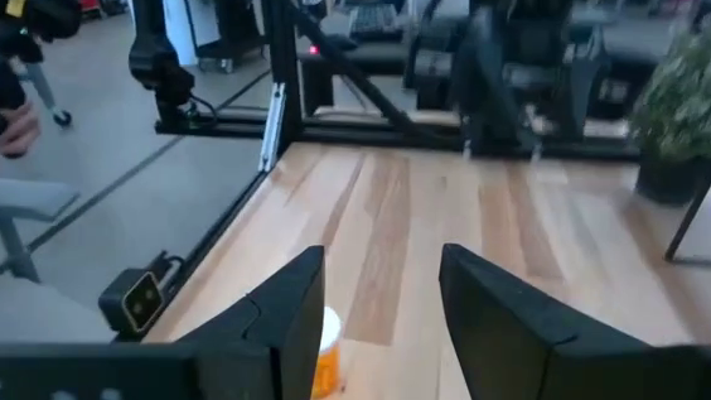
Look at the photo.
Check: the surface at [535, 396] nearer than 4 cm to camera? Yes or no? No
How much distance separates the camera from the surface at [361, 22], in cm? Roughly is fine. Around 123 cm
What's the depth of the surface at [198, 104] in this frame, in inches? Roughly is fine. Around 31 in
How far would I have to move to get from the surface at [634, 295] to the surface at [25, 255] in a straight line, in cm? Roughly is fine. Around 108 cm
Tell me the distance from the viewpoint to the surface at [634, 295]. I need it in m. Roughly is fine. Around 0.42 m
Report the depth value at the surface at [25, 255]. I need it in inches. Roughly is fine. Around 34 in
